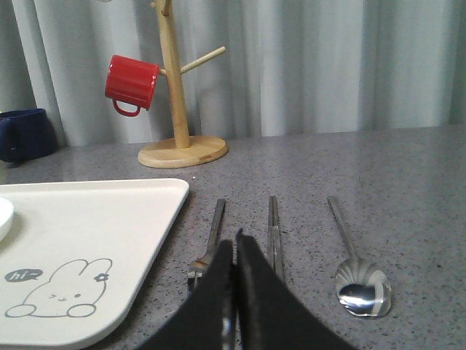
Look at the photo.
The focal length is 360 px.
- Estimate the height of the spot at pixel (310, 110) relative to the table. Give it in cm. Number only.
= 4
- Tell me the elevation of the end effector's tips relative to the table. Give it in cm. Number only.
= 11
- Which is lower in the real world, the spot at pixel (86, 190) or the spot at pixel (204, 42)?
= spot at pixel (86, 190)
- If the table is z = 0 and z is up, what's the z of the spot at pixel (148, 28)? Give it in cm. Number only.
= 20
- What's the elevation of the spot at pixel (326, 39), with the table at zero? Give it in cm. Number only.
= 16
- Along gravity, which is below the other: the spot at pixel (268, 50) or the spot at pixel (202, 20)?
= spot at pixel (268, 50)
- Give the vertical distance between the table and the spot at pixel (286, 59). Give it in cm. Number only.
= 13
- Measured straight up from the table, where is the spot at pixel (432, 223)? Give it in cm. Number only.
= 0
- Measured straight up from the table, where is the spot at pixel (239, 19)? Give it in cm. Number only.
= 20
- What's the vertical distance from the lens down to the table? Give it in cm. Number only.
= 18
